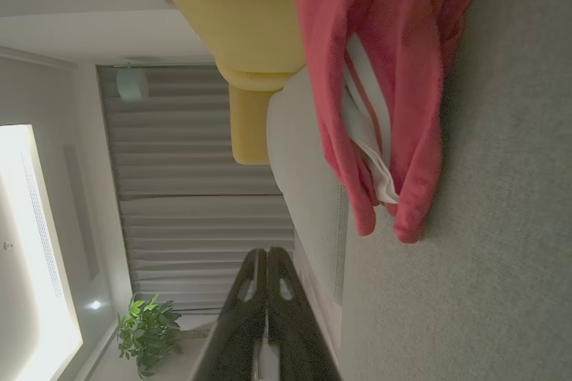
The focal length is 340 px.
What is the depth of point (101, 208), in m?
3.882
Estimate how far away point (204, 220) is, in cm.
407.5
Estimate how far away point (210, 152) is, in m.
3.832
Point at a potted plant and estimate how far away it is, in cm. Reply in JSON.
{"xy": [147, 335], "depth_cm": 359.8}
